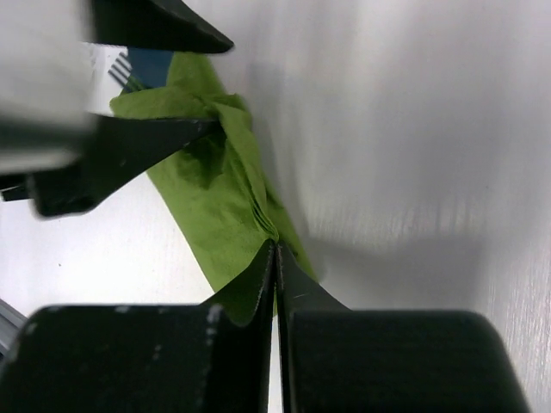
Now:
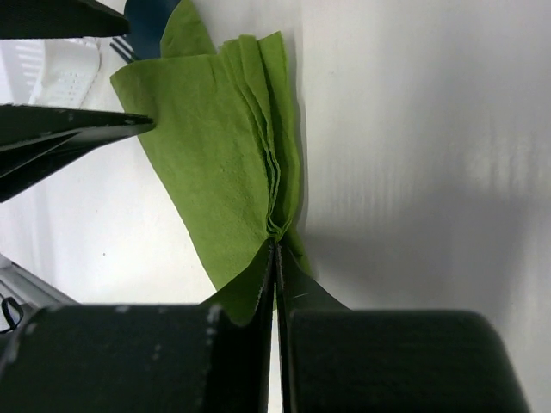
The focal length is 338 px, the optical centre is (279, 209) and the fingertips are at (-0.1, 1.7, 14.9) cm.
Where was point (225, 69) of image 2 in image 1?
[222, 113]
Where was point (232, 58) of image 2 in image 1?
[229, 107]
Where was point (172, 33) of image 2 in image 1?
[180, 74]
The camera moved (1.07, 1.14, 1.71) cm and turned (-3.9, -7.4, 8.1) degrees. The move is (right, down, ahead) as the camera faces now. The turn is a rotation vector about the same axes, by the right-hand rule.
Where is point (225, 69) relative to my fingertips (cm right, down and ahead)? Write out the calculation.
In image 1: (222, 113)
Lens distortion: small
Corrected for the turn = (222, 113) rotated by (3.9, 7.4, -8.1) degrees = (251, 95)
Parallax in x = 251 - 225 = 26 px
Pixels from centre = 251 - 279 = -28 px
Depth = (focal length × move right - pixels from centre × move ahead) / parallax = (338 × 1.07 - (-28) × 1.71) / 26 = (361.66 - (-47.88)) / 26 = 409.54 / 26 = 15.8 cm
Right of the camera = (x - centre x) × depth / focal length = (225 - 279) × 15.8 / 338 = -2.5 cm
Down from the camera = (y - centre y) × depth / focal length = (69 - 209) × 15.8 / 338 = -6.5 cm
From the fingertips = (right, down, depth) - fingertips = (-2.5, -6.5, 15.8) - (-0.1, 1.7, 14.9) = (-2.4, -8.2, 0.9) cm
Between the fingers? no
